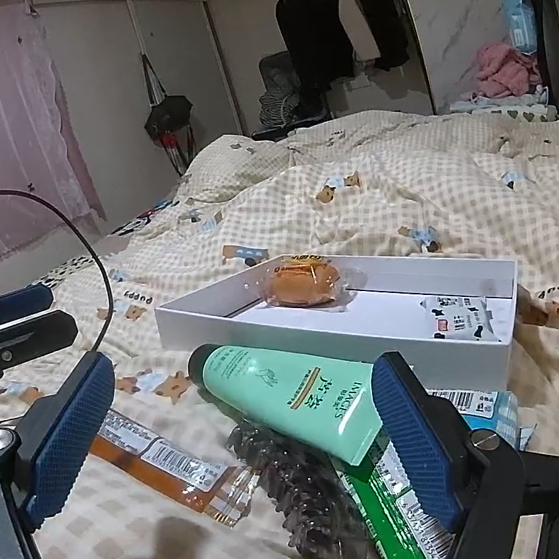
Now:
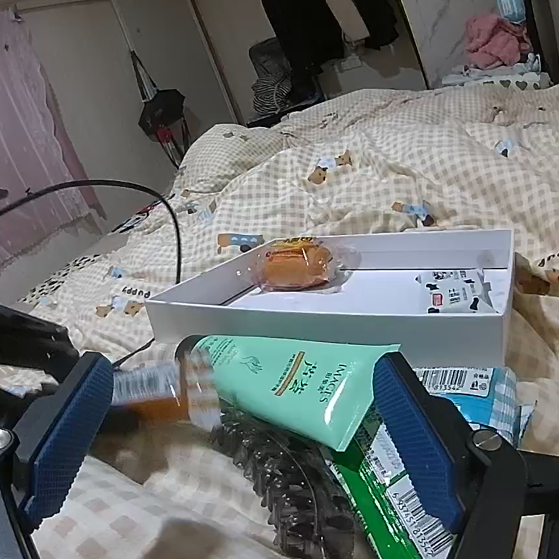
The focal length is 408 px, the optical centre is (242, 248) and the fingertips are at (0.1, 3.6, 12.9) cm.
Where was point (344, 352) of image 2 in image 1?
[357, 371]
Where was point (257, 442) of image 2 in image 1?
[273, 453]
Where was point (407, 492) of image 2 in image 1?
[416, 503]
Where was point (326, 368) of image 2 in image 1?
[341, 385]
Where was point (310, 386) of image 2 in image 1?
[325, 402]
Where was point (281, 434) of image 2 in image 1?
[297, 446]
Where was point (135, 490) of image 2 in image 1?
[147, 493]
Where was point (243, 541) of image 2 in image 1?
[258, 545]
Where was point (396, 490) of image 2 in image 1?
[405, 500]
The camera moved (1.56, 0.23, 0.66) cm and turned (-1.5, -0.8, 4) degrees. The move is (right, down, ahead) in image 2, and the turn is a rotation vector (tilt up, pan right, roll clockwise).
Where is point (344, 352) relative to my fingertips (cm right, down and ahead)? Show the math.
Match in image 1: (357, 371)
Lens distortion: too large to triangulate
Estimated depth ≈ 18.0 cm
Right of the camera ≈ 4.7 cm
Down from the camera ≈ 4.8 cm
Offset = (right, down, depth) − fingertips = (4.7, 4.8, 18.0) − (0.1, 3.6, 12.9) = (4.6, 1.2, 5.1) cm
If I closed now, would that point be between the fingertips? no
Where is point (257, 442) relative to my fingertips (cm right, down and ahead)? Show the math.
Match in image 1: (273, 453)
Lens distortion: too large to triangulate
Estimated depth ≈ 16.8 cm
Right of the camera ≈ 0.6 cm
Down from the camera ≈ 8.7 cm
Offset = (right, down, depth) − fingertips = (0.6, 8.7, 16.8) − (0.1, 3.6, 12.9) = (0.5, 5.1, 3.9) cm
If I closed now, would that point be between the fingertips? no
